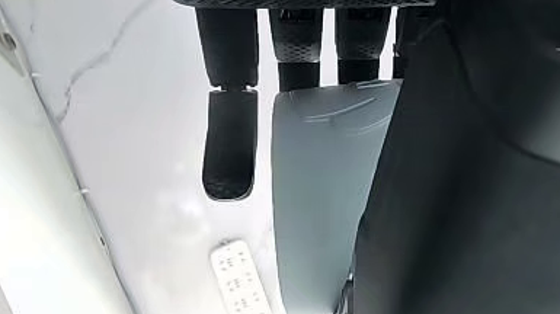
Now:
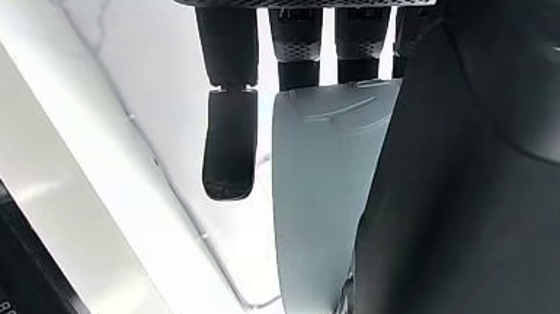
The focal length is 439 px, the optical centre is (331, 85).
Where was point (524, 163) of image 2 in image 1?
on the gripper
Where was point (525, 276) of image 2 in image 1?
on the gripper
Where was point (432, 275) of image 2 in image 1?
on the gripper
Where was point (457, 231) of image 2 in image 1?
on the gripper
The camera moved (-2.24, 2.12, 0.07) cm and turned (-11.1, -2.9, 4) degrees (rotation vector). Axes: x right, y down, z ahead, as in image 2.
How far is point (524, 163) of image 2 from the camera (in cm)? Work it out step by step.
Same point in image 1: it moves with the camera, so can't triangulate
Depth ≈ 5.5 cm
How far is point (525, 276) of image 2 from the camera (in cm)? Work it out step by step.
Same point in image 1: it moves with the camera, so can't triangulate
Depth ≈ 6.1 cm
